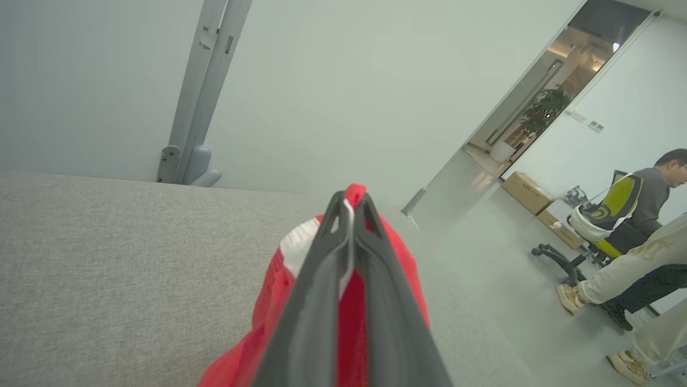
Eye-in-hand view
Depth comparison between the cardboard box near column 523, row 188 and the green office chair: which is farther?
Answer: The cardboard box
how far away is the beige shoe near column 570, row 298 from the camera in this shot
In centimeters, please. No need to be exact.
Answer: Around 161 cm
